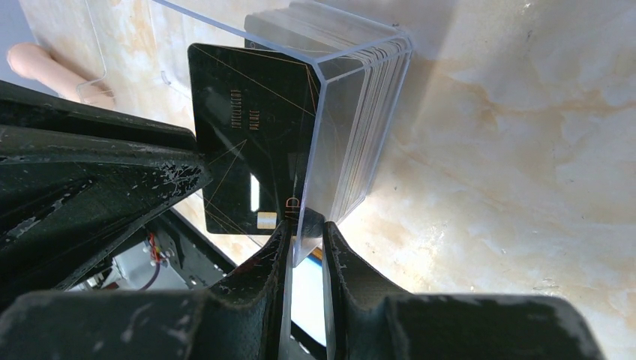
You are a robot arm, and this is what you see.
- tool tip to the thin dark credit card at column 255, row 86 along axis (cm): 1.2
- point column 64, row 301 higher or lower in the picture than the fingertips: lower
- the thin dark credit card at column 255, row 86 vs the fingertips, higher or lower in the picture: higher
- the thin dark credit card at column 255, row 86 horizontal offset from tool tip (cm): left by 1.7
